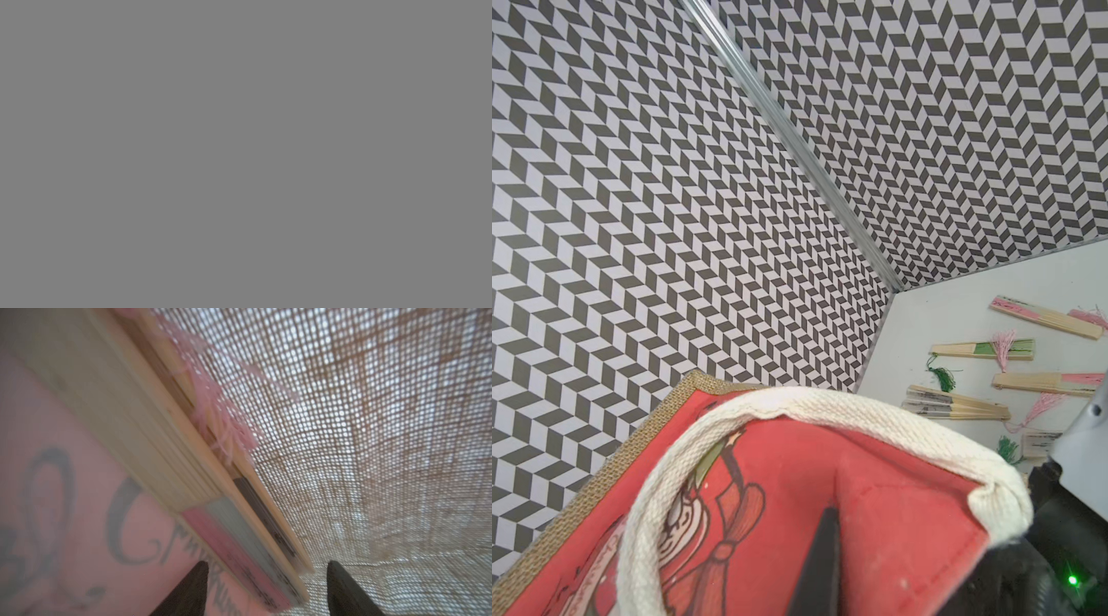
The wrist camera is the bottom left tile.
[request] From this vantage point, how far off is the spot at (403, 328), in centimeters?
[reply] 7.8 centimeters
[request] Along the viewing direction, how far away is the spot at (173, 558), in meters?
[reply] 0.103 meters
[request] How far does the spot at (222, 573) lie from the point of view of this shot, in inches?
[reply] 4.7 inches
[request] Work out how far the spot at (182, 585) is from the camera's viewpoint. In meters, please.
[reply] 0.071 meters
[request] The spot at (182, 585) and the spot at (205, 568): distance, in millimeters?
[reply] 17 millimeters
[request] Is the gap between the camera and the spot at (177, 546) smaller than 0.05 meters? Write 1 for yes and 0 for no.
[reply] 0
